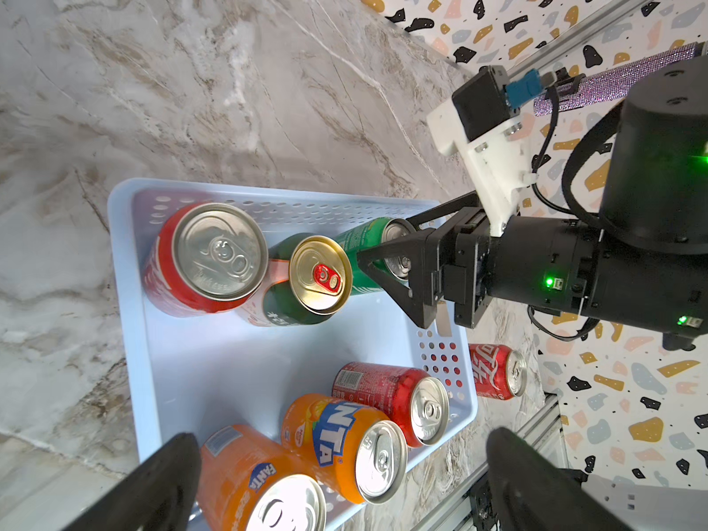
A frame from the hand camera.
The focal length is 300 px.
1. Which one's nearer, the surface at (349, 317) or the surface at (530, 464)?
the surface at (530, 464)
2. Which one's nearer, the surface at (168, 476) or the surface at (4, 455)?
the surface at (168, 476)
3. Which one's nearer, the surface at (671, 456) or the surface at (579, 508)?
the surface at (579, 508)
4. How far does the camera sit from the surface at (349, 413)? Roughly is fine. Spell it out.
twenty-three centimetres
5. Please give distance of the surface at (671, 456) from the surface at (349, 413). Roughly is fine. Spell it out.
seventy-five centimetres
